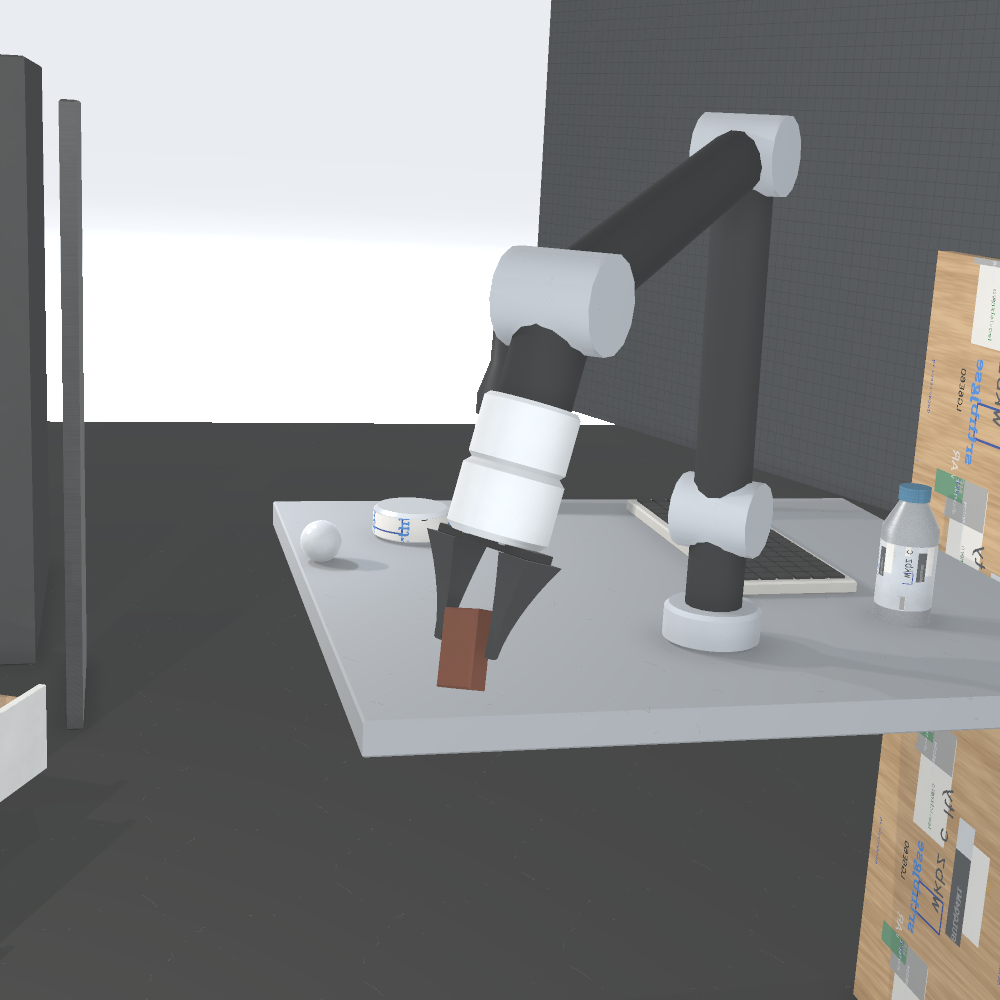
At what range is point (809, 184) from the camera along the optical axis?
546.0 centimetres

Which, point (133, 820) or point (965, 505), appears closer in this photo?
point (965, 505)

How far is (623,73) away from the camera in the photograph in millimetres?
6326

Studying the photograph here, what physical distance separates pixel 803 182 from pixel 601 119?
127.1 cm

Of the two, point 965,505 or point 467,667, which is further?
point 965,505

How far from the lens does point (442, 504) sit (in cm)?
174.2

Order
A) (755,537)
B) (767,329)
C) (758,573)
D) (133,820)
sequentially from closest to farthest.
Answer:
(755,537) < (758,573) < (133,820) < (767,329)

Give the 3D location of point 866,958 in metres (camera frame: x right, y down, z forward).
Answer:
(0.516, 0.645, 2.203)

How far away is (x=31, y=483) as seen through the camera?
10.810ft

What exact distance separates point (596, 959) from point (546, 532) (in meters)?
1.44

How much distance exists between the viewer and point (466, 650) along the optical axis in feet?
3.36

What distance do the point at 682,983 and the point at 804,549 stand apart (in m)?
0.84

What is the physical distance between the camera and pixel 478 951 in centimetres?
230.5

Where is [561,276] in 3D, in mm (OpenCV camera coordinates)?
(39, -143, 998)

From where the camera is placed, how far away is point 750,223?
1.31m

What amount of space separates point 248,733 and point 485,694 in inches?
74.69

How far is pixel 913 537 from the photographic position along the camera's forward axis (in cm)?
148.3
